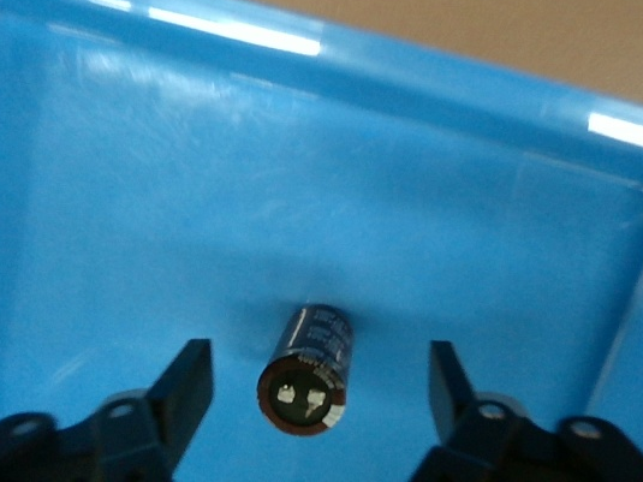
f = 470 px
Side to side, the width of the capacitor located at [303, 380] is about 2.7 cm.
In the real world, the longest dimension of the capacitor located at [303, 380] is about 5.1 cm.
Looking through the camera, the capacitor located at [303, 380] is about 15.3 cm away.
